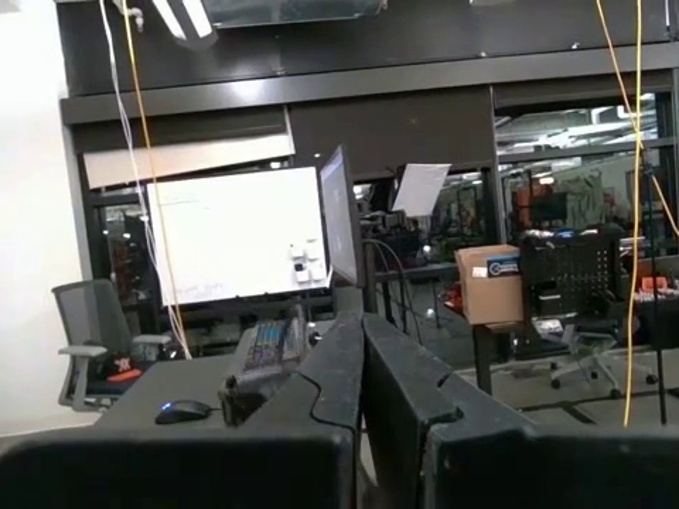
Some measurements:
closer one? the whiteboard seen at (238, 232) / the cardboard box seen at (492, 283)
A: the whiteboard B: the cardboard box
B
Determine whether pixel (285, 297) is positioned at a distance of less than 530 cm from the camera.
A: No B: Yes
B
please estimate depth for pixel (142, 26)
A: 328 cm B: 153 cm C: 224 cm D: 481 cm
A
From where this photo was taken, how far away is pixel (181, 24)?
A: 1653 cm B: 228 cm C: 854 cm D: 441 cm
B
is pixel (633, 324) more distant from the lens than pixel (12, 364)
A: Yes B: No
B
